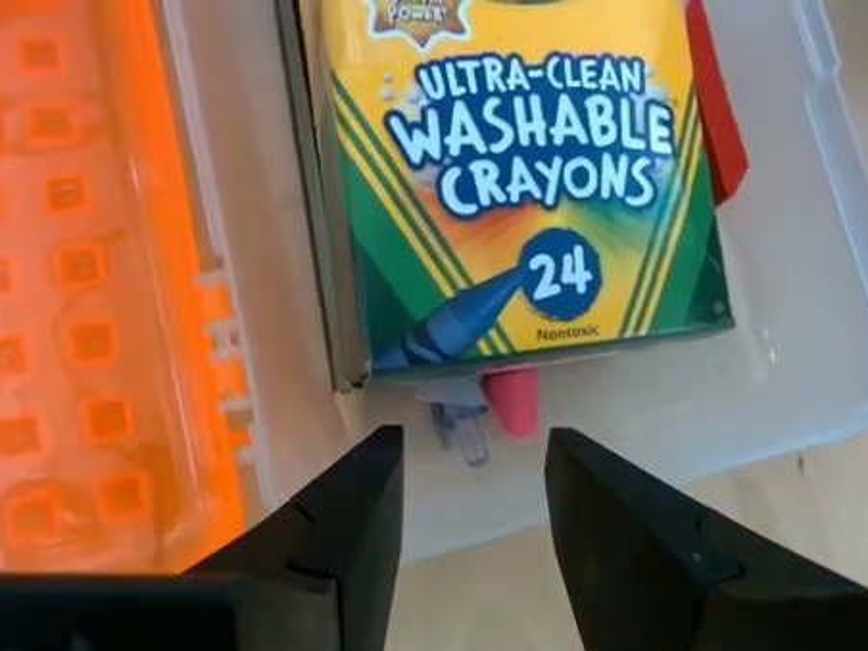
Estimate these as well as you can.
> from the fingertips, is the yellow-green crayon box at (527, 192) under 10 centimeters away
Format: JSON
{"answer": true}
